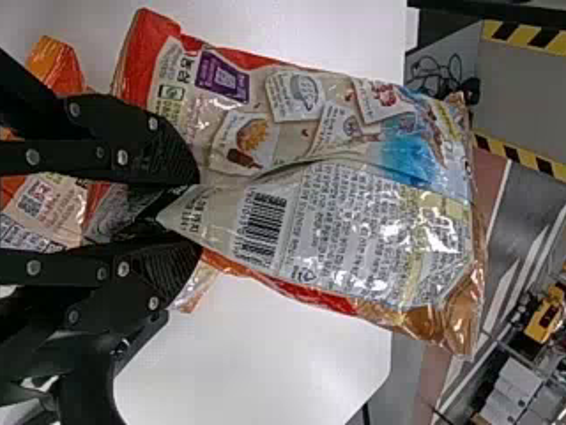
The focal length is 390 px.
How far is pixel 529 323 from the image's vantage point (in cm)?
715.1

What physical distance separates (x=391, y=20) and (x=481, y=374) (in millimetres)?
8167

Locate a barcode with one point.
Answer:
(262, 227)

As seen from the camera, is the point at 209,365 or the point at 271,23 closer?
the point at 271,23

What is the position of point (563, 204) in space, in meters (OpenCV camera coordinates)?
(4.100, -0.116, 5.217)

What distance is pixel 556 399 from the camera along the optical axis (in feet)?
21.197

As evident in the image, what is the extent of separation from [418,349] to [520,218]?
187.5cm

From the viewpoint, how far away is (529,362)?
7.056m

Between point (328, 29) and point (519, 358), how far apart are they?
8.124 metres

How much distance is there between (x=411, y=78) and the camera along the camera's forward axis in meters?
1.693

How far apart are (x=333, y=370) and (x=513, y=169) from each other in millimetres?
3100

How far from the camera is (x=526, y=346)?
7324 mm

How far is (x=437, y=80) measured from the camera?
5.988ft

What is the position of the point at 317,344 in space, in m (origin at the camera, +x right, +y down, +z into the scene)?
(0.063, 0.237, 0.688)

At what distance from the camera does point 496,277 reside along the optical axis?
455.4 cm

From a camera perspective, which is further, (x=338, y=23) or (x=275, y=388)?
(x=275, y=388)

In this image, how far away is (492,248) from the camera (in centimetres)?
385.5

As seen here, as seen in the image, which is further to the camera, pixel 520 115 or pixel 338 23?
pixel 520 115
